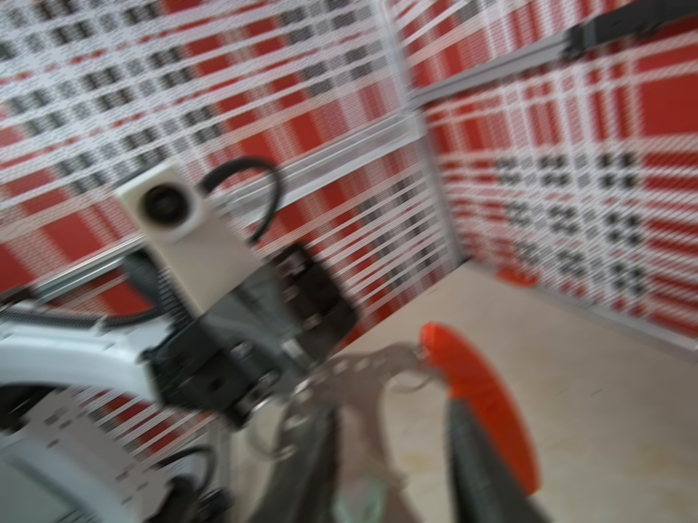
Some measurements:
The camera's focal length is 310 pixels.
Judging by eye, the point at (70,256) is 66.3 cm from the camera.
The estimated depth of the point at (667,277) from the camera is 44.9 cm.
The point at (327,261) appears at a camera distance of 82.5 cm.
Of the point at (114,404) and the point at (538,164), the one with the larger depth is the point at (114,404).
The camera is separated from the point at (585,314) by 55.4 cm.
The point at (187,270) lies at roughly 18.5 cm from the camera.
